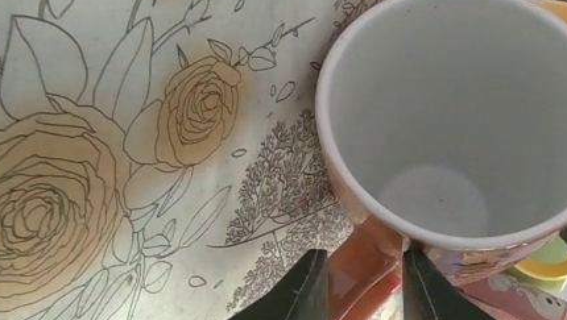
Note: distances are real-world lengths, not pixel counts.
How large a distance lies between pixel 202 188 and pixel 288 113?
3.5 centimetres

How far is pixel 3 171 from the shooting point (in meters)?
0.10

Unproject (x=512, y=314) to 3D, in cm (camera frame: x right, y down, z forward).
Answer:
(19.4, 13.2, 45.4)

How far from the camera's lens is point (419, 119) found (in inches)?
7.59

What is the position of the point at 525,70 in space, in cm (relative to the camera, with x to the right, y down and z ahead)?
(7.5, -2.8, 16.7)

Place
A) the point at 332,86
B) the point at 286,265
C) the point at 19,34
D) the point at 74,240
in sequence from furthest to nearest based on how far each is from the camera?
the point at 286,265, the point at 332,86, the point at 74,240, the point at 19,34

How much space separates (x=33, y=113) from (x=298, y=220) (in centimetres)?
11.2

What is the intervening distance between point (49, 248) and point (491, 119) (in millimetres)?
136

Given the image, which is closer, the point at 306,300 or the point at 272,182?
the point at 306,300

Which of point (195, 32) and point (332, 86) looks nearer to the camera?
point (195, 32)

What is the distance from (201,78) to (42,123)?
0.04m

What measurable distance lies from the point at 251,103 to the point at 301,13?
27 mm

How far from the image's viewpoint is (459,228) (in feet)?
0.60

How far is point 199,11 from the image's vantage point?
0.12 m

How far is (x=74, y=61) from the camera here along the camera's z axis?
0.10 meters

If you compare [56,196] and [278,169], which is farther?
[278,169]

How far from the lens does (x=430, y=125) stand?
19.4cm

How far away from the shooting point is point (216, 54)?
0.13m

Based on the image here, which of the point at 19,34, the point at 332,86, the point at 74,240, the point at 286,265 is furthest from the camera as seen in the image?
the point at 286,265

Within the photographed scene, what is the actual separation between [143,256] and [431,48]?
0.349 feet

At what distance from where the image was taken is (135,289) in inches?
5.38

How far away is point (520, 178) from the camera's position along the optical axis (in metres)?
0.18

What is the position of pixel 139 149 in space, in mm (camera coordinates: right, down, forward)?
(-28, -2, 121)
